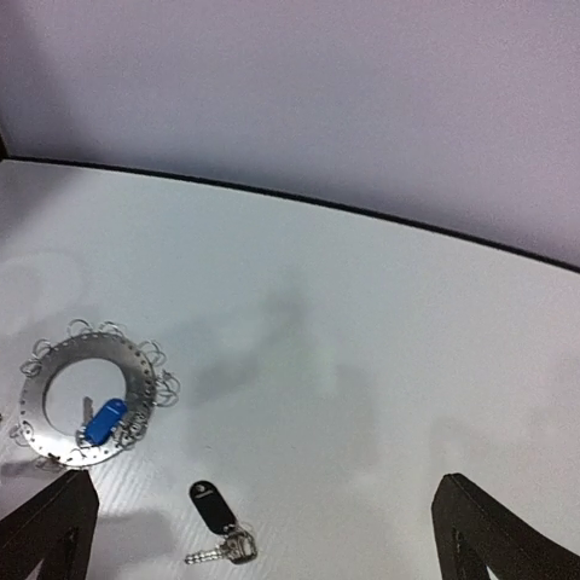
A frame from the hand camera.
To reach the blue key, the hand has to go left.
